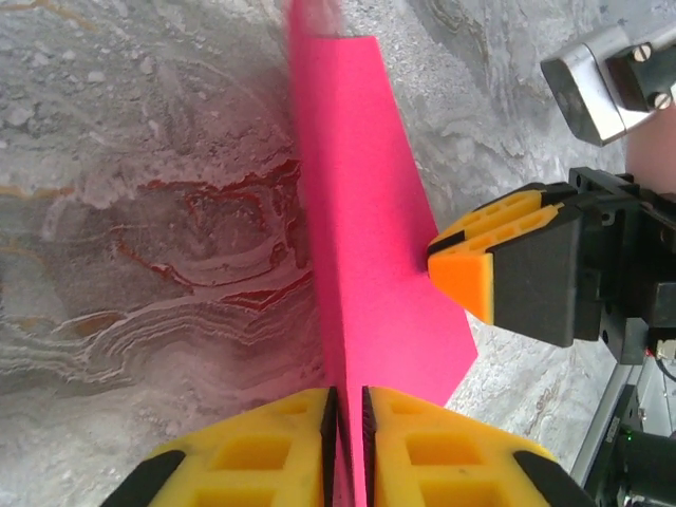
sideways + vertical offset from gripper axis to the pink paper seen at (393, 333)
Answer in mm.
Right 22 mm, down 48 mm.
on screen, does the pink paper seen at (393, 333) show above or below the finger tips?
Above.
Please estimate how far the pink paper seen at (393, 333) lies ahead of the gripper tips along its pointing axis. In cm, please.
9.4 cm.
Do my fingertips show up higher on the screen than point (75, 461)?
Yes.
